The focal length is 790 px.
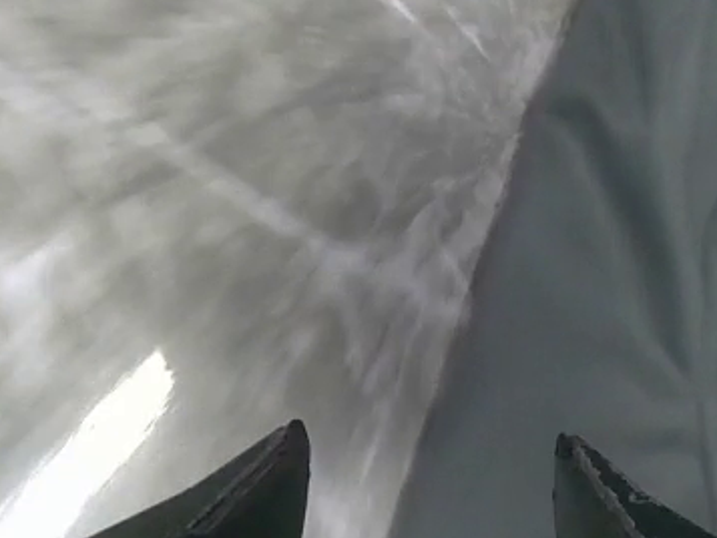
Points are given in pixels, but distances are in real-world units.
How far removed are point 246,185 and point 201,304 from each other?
0.03m

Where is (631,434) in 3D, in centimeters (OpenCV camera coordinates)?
(7.7, 4.7, 21.2)

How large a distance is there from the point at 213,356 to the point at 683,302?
0.423ft

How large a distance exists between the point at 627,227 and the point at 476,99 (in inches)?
2.12

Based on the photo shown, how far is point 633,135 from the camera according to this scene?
212 mm

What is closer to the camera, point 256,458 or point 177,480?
point 256,458

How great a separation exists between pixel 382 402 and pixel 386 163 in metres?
0.06

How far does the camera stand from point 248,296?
0.680 feet

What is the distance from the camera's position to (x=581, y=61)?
21.4 centimetres

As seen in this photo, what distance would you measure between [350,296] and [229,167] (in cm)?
4.4

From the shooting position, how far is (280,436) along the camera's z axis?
0.14m

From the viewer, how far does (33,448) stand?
20.1cm

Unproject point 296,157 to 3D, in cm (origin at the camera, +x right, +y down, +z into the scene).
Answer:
(-1.5, -2.8, 20.9)

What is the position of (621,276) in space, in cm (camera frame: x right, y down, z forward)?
(7.3, 0.2, 21.2)

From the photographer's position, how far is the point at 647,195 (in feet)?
0.70

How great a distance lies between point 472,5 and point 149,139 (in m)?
0.09

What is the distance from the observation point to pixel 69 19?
8.03 inches

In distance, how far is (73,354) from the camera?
0.20 m

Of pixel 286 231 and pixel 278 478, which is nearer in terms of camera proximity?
pixel 278 478

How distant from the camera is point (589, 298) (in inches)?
8.33

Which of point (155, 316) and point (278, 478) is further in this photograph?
point (155, 316)
